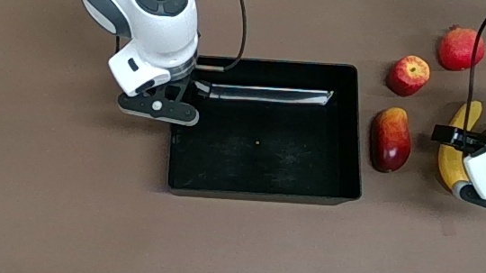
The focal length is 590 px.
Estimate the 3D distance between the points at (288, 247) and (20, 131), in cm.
53.5
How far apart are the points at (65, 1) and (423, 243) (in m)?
0.82
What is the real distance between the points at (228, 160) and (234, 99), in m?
0.12
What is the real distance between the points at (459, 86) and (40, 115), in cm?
80.7
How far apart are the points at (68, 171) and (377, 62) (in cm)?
63.3
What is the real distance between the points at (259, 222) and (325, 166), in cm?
16.2
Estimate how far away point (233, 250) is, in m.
1.03
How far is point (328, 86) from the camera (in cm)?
112.2
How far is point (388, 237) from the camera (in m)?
1.04
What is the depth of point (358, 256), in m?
1.03
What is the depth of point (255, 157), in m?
1.08
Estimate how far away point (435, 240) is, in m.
1.04
